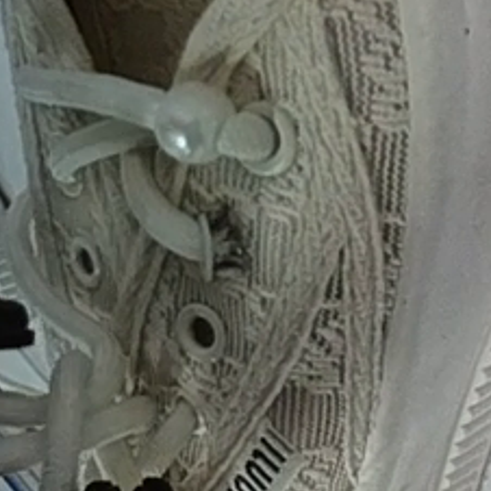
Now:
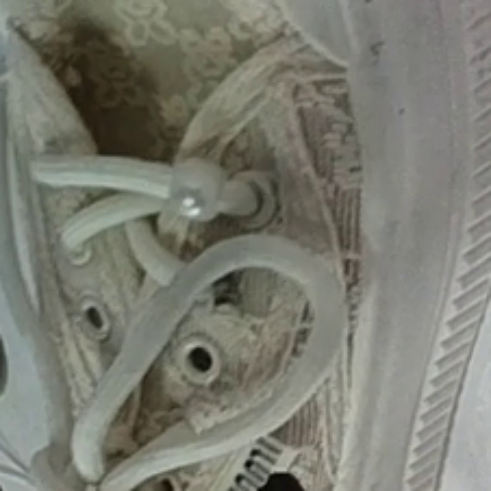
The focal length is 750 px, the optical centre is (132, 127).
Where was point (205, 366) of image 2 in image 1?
[207, 341]
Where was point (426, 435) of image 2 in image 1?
[474, 428]
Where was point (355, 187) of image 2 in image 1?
[400, 130]
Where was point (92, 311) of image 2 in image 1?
[83, 254]
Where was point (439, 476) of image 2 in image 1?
[486, 467]
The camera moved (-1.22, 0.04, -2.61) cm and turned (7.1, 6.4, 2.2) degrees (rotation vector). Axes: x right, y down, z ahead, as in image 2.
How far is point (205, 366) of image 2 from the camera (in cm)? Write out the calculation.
In image 1: (207, 341)
Lens distortion: too large to triangulate
Depth by eye ~ 12.6 cm
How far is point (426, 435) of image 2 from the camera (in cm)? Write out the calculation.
In image 1: (474, 428)
Lens distortion: too large to triangulate
Depth by eye ~ 14.2 cm
